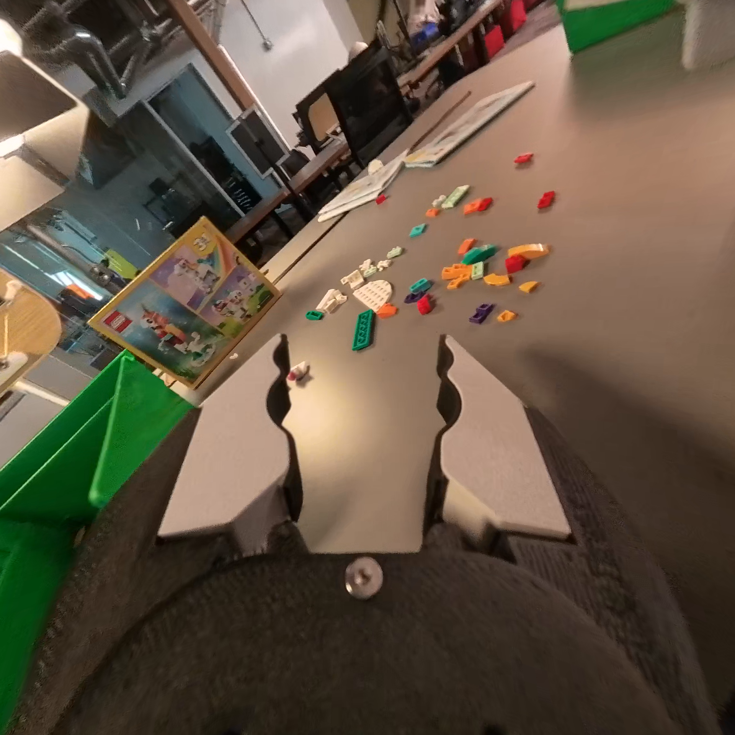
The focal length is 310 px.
Say which is more distant from the camera: the spot at (730, 553) or the spot at (152, 71).
Answer:
spot at (152, 71)
How much extra depth does the spot at (440, 40) have over the spot at (443, 255), in mm?
Answer:
2511
Depth to the spot at (242, 446), please. I need it in mm.
Answer:
78
what is distance of the spot at (539, 479) to the camera
I need it in mm.
Answer:
71
